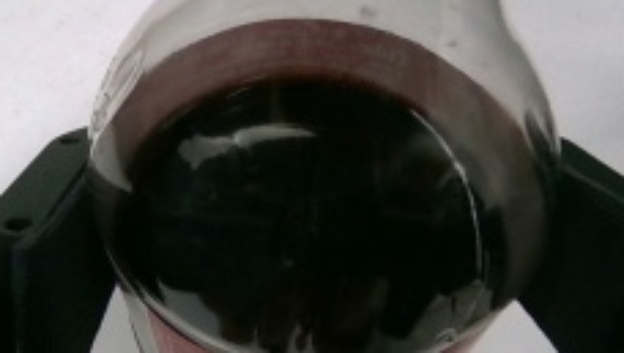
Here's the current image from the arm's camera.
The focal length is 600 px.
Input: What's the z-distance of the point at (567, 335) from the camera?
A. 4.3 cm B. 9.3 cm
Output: B
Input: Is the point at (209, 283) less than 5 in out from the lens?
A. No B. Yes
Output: B
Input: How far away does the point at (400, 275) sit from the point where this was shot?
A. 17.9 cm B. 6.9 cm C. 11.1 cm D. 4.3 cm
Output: B
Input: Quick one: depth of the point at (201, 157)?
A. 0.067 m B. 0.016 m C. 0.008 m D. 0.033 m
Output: A
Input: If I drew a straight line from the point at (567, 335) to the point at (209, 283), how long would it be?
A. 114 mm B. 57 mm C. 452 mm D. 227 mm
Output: B
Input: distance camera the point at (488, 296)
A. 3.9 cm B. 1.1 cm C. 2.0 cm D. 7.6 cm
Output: D
